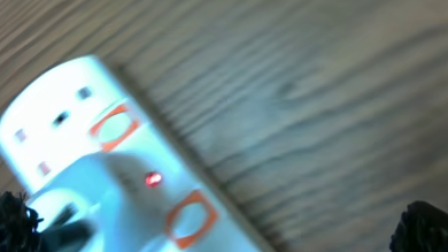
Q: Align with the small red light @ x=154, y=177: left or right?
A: Left.
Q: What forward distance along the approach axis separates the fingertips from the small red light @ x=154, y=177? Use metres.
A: Roughly 0.060 m.
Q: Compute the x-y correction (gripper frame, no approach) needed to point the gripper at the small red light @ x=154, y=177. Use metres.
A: Left by 0.031 m, then down by 0.035 m.
